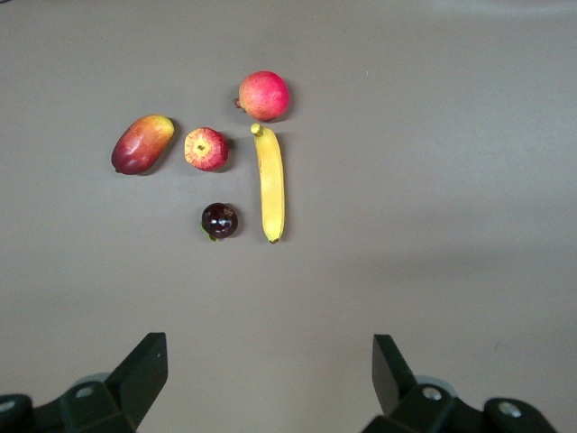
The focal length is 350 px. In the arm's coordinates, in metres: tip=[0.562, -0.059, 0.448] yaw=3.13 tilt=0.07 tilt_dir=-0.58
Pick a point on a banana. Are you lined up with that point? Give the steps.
Banana: pixel (267, 146)
Where the gripper would land: (300, 242)
Gap right in the picture ≈ -0.048 m
Gap up in the picture ≈ 0.158 m
Picture right, in the arm's axes = (cos(yaw), sin(yaw)) = (cos(3.13), sin(3.13)) = (-1.000, 0.012)
Picture up, in the arm's axes = (-sin(yaw), cos(yaw)) = (-0.012, -1.000)
Move = gap right · picture right + gap up · picture up = -0.048 · (-1.000, 0.012) + 0.158 · (-0.012, -1.000) = (0.046, -0.159) m
New position = tip + move = (0.562, -0.059) + (0.046, -0.159) = (0.608, -0.218) m
Length of the move = √(0.046² + (-0.159)²) = 0.166 m
Lined up (within 0.02 m)? 0.166 ≥ 0.02, so no
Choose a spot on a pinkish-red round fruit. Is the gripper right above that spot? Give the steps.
Pinkish-red round fruit: pixel (263, 92)
Where the gripper would land: (300, 242)
Gap right in the picture ≈ -0.049 m
Gap up in the picture ≈ 0.235 m
Picture right, in the arm's axes = (cos(yaw), sin(yaw)) = (cos(3.13), sin(3.13)) = (-1.000, 0.012)
Picture up, in the arm's axes = (-sin(yaw), cos(yaw)) = (-0.012, -1.000)
Move = gap right · picture right + gap up · picture up = -0.049 · (-1.000, 0.012) + 0.235 · (-0.012, -1.000) = (0.046, -0.236) m
New position = tip + move = (0.562, -0.059) + (0.046, -0.236) = (0.608, -0.295) m
Length of the move = √(0.046² + (-0.236)²) = 0.240 m
Lined up (within 0.02 m)? 0.240 ≥ 0.02, so no
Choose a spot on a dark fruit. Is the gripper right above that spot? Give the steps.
Dark fruit: pixel (219, 223)
Where the gripper would land: (300, 242)
Gap right in the picture ≈ -0.128 m
Gap up in the picture ≈ 0.038 m
Picture right, in the arm's axes = (cos(yaw), sin(yaw)) = (cos(3.13), sin(3.13)) = (-1.000, 0.012)
Picture up, in the arm's axes = (-sin(yaw), cos(yaw)) = (-0.012, -1.000)
Move = gap right · picture right + gap up · picture up = -0.128 · (-1.000, 0.012) + 0.038 · (-0.012, -1.000) = (0.128, -0.040) m
New position = tip + move = (0.562, -0.059) + (0.128, -0.040) = (0.690, -0.099) m
Length of the move = √(0.128² + (-0.040)²) = 0.134 m
Lined up (within 0.02 m)? 0.134 ≥ 0.02, so no
